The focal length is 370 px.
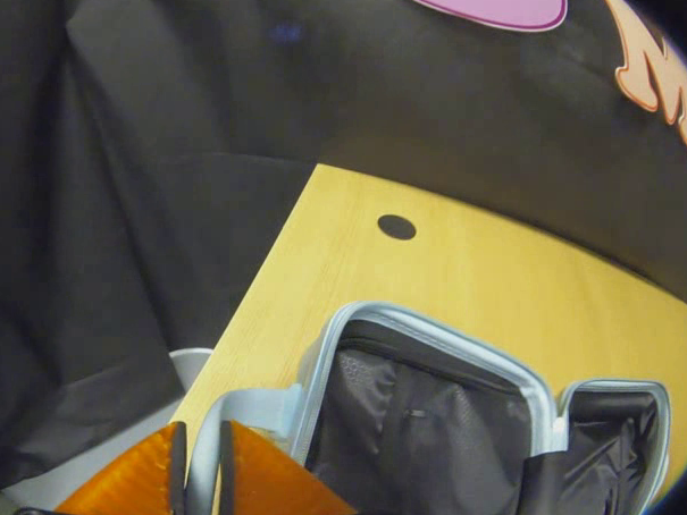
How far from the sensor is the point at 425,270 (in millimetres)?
335

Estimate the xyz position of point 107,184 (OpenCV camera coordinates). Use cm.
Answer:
(-36.8, -14.5, 48.4)

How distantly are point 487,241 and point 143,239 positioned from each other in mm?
549

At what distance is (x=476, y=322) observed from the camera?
0.970ft

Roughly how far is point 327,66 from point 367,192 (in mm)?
171

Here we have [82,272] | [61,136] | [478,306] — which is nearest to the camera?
[478,306]

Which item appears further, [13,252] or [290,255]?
[13,252]

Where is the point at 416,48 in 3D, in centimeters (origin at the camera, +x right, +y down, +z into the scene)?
(10.2, -24.6, 32.6)

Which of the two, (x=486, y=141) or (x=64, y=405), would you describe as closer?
(x=486, y=141)

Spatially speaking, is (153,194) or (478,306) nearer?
(478,306)

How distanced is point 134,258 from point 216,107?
1.214 feet

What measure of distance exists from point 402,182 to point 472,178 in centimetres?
9.4

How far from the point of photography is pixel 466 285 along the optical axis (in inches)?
13.02

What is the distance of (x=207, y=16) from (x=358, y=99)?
207mm

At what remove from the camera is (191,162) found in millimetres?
474

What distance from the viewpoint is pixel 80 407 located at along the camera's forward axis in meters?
0.587

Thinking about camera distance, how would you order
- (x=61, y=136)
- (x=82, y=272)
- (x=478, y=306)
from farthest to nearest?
(x=82, y=272)
(x=61, y=136)
(x=478, y=306)

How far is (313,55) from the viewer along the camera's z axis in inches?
13.84

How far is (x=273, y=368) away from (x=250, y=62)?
0.375 m

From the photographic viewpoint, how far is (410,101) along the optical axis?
1.236 feet

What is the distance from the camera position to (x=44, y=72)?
1.054ft

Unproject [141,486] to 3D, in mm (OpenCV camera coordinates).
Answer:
(-50, 74, 71)

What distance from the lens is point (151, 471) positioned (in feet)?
0.263
